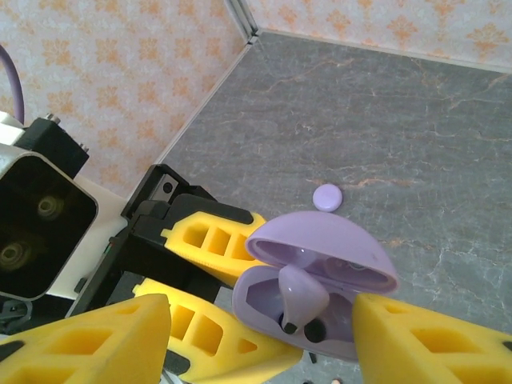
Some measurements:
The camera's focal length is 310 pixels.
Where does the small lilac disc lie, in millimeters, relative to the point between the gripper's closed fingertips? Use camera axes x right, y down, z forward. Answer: (115, -23, 428)
